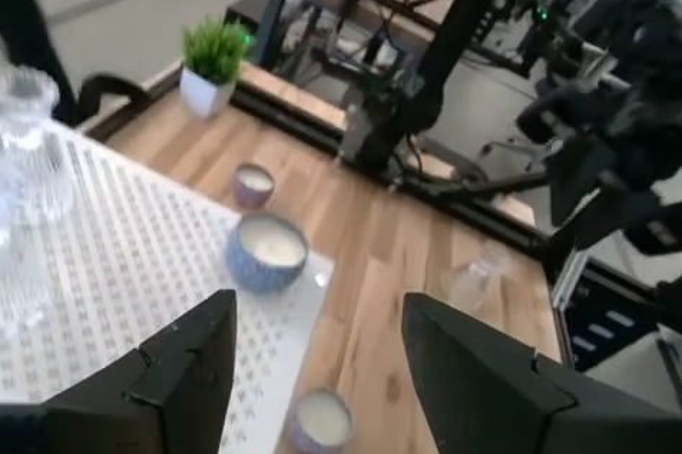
Measured across, the blue-patterned cup seen at (268, 244) comes to 2.3in.
The blue-patterned cup seen at (268, 244) sits 13.7in from the camera.
Looking at the round patterned cup seen at (323, 417) and the round patterned candle stick holder seen at (252, 185), the camera sits closer to the round patterned cup.
